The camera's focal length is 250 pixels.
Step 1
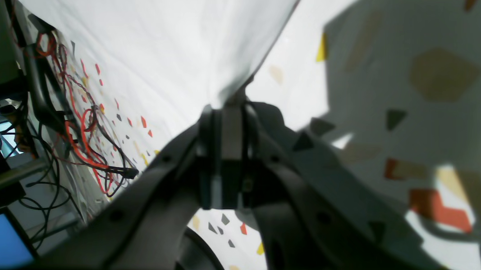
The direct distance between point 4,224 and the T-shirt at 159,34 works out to 796 mm.
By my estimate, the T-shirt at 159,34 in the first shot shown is 142 mm from the camera.
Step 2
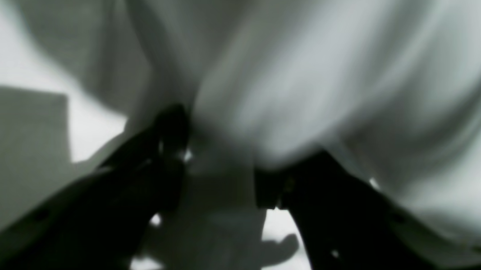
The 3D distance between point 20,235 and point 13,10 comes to 85 mm.
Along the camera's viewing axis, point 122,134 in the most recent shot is 97 mm out.
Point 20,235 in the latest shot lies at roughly 47 mm from the camera.
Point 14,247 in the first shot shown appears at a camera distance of 638 mm.
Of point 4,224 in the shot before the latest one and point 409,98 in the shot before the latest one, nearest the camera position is point 409,98 in the shot before the latest one.
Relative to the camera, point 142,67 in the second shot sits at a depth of 101 mm.
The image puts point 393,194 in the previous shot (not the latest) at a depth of 86 mm.
